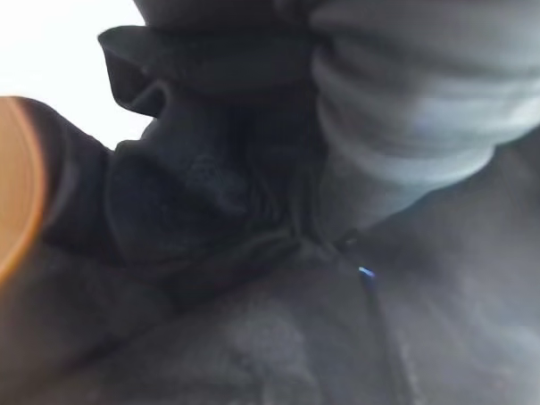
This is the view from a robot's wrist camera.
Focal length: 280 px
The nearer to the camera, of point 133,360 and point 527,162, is point 133,360.
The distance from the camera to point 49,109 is 9.6 centimetres.
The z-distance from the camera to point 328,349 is 6.6 centimetres.
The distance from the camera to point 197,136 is 8.7 centimetres.
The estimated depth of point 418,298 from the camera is 7.9 centimetres.
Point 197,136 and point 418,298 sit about 8.2 centimetres from each other.
